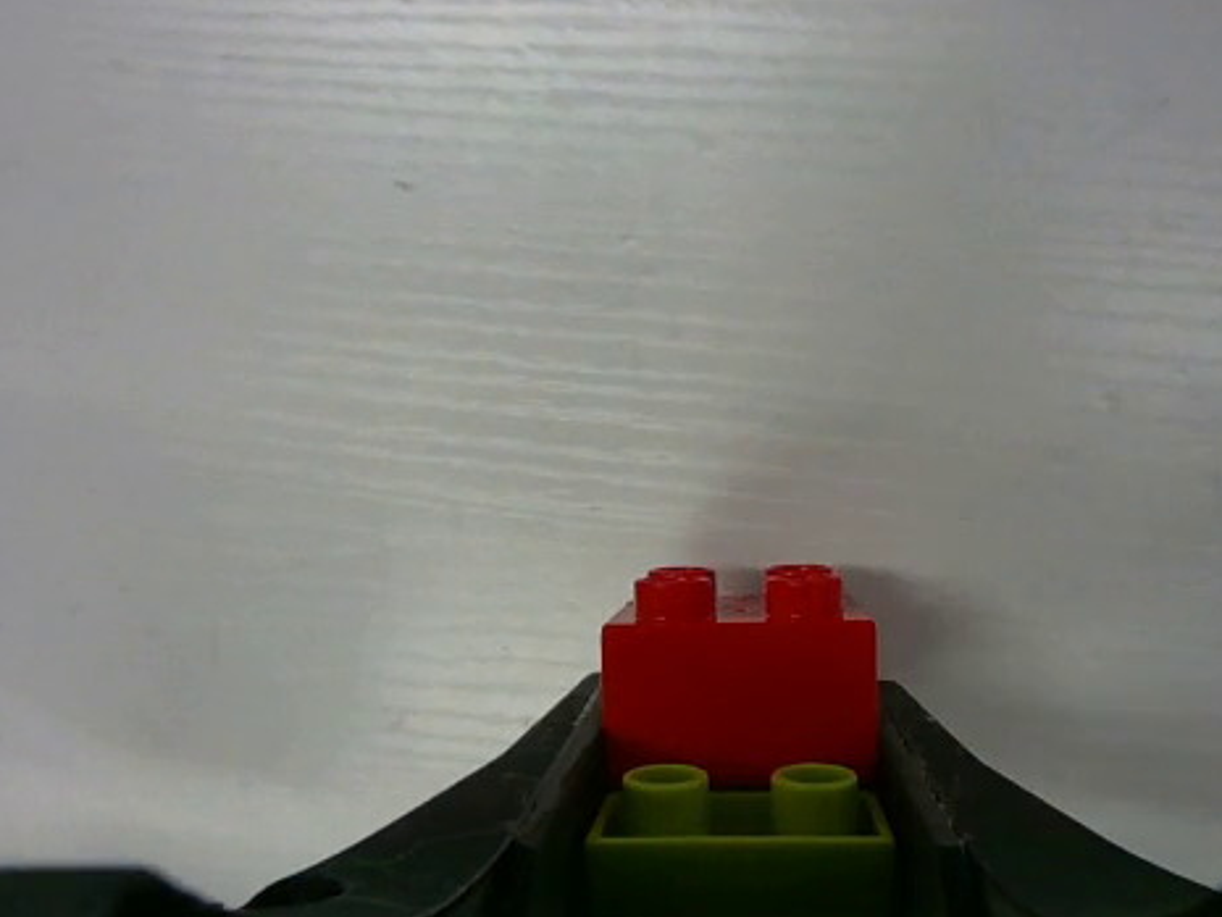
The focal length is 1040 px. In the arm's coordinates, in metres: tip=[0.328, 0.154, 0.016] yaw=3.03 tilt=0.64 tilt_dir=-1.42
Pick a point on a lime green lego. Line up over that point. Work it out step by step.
Lime green lego: at (734, 886)
Where the gripper would land: (740, 700)
Error right in the picture: about 0.007 m
Error up in the picture: about -0.003 m
Picture right, in the arm's axes = (cos(yaw), sin(yaw)) = (cos(3.03), sin(3.03)) = (-0.994, 0.111)
Picture up, in the arm's axes = (-sin(yaw), cos(yaw)) = (-0.111, -0.994)
Move = error right * picture right + error up * picture up = 0.007 * (-0.994, 0.111) + (-0.003) * (-0.111, -0.994) = (-0.007, 0.004) m
Goal = tip + move = (0.328, 0.154) + (-0.007, 0.004) = (0.321, 0.158) m
Length of the move = sqrt((-0.007)^2 + 0.004^2) = 0.008 m
Lined up already (within 0.02 m)? 0.008 < 0.02, so yes
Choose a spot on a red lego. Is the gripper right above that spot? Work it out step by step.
Red lego: at (739, 684)
Where the gripper would land: (740, 700)
Error right in the picture: about 0.005 m
Error up in the picture: about 0.012 m
Picture right, in the arm's axes = (cos(yaw), sin(yaw)) = (cos(3.03), sin(3.03)) = (-0.994, 0.111)
Picture up, in the arm's axes = (-sin(yaw), cos(yaw)) = (-0.111, -0.994)
Move = error right * picture right + error up * picture up = 0.005 * (-0.994, 0.111) + 0.012 * (-0.111, -0.994) = (-0.006, -0.011) m
Goal = tip + move = (0.328, 0.154) + (-0.006, -0.011) = (0.322, 0.143) m
Length of the move = sqrt((-0.006)^2 + (-0.011)^2) = 0.013 m
Lined up (within 0.02 m)? 0.013 < 0.02, so yes
